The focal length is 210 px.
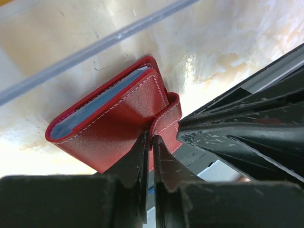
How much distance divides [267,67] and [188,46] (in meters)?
0.164

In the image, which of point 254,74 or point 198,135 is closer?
point 198,135

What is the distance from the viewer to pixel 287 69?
0.901 ft

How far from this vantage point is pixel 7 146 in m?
0.114

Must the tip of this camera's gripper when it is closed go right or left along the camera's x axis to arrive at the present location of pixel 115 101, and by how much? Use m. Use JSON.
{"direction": "left", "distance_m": 0.020}

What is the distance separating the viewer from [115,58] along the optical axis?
0.118 m

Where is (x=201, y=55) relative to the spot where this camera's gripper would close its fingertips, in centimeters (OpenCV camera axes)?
(4.0, -6.4, 0.9)

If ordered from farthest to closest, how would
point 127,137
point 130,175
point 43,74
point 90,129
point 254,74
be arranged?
1. point 254,74
2. point 127,137
3. point 90,129
4. point 43,74
5. point 130,175

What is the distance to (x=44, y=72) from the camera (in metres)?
0.100

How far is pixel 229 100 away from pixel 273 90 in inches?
5.11

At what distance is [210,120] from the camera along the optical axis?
12.7 cm

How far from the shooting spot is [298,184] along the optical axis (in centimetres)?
11.8

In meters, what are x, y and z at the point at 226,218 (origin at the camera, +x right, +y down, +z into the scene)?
(0.011, 0.015, 0.030)

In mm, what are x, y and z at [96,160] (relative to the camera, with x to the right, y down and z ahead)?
(-38, 32, 140)

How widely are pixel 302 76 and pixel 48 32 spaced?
0.414 ft

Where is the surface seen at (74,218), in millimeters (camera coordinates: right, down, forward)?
(-11, 15, 30)

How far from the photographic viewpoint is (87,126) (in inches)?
4.65

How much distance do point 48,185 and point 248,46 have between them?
19.9 centimetres

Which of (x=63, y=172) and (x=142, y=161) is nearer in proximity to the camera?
(x=142, y=161)

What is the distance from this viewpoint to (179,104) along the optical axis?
6.15 inches

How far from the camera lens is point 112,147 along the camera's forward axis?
142mm

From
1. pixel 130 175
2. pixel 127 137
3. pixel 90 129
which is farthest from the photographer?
pixel 127 137

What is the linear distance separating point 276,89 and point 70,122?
4.62 inches

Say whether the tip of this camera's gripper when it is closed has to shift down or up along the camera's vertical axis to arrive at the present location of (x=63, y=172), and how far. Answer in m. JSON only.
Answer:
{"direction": "down", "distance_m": 0.025}

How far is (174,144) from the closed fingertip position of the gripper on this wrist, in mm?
40

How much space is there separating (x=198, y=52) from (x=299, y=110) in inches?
3.16
